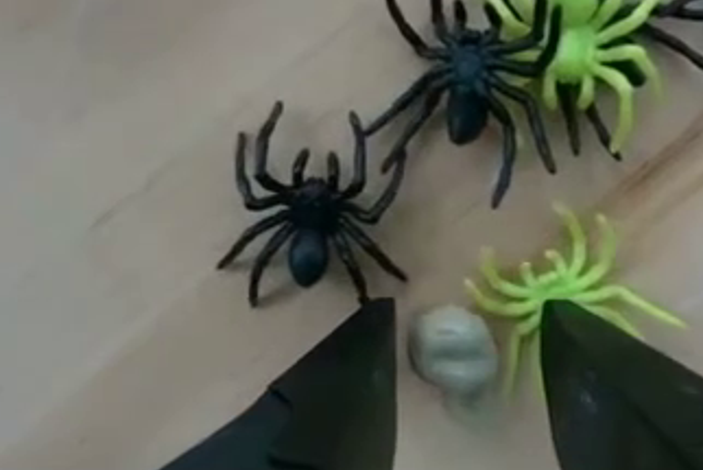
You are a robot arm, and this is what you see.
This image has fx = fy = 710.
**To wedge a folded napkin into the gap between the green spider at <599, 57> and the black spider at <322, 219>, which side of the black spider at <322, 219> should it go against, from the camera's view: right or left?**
Right

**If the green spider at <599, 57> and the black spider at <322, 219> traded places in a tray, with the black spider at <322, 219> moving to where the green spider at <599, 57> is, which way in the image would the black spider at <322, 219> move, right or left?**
Right

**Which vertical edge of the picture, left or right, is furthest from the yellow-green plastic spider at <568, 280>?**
Left

